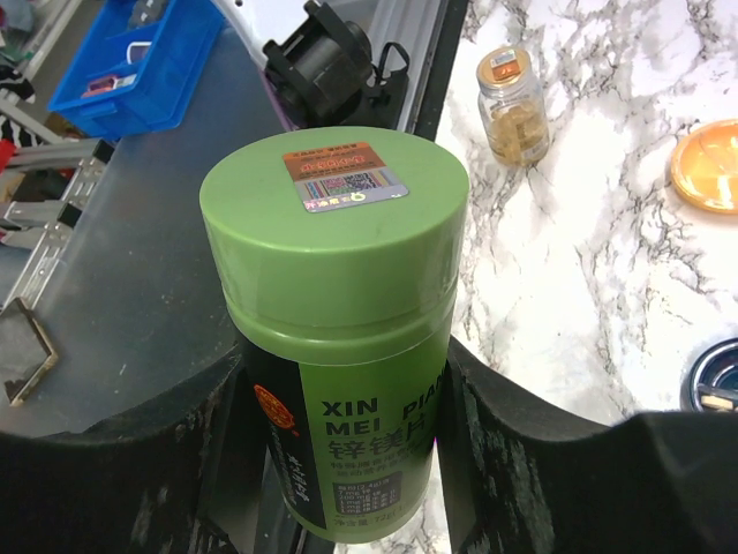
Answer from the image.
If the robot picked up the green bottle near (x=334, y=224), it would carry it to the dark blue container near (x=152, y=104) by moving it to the left in the frame.
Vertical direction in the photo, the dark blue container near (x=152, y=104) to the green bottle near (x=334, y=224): down.
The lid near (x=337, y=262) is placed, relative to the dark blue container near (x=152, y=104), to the right in this shot.
